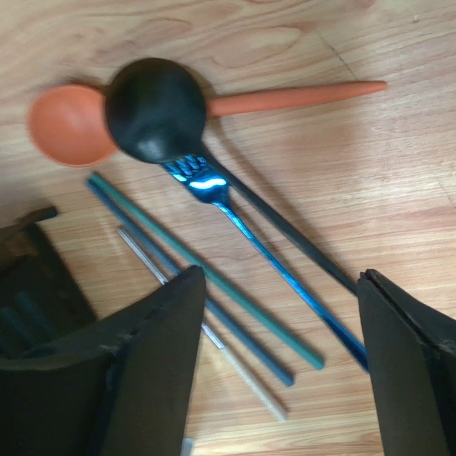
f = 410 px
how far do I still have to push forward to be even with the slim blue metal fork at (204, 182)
7.5 centimeters in the pointing direction.

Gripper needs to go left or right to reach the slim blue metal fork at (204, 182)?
Left, that's it.

